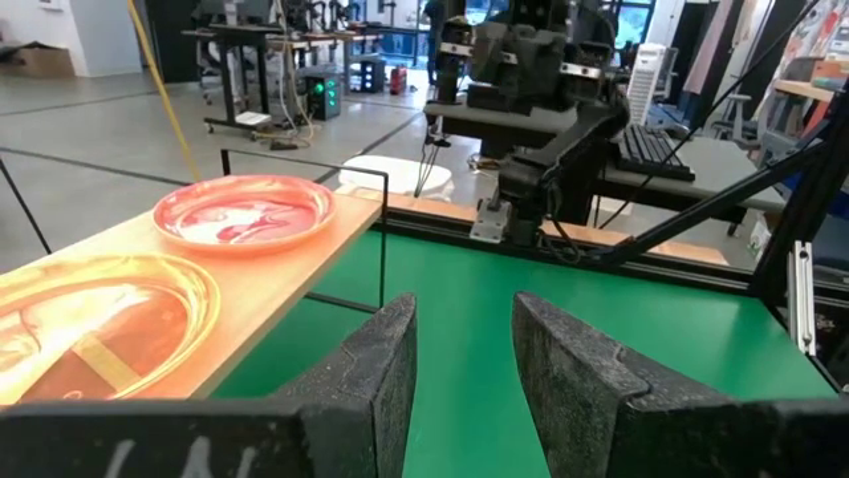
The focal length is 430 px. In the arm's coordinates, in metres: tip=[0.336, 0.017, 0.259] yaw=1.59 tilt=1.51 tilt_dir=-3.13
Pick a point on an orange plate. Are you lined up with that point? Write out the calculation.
Orange plate: pixel (234, 214)
Spot straight below the gripper: below the picture
Gap right in the picture ≈ -0.181 m
Gap up in the picture ≈ 0.279 m
Picture right, in the arm's axes = (cos(yaw), sin(yaw)) = (cos(1.59), sin(1.59)) = (-0.019, 1.000)
Picture up, in the arm's axes = (-sin(yaw), cos(yaw)) = (-1.000, -0.019)
Move = gap right × picture right + gap up × picture up = -0.181 × (-0.019, 1.000) + 0.279 × (-1.000, -0.019) = (-0.276, -0.186) m
Goal = tip + move = (0.336, 0.017) + (-0.276, -0.186) = (0.060, -0.169) m
Length of the move = √((-0.276)² + (-0.186)²) = 0.333 m
Lined up (within 0.02 m)? 0.333 ≥ 0.02, so no
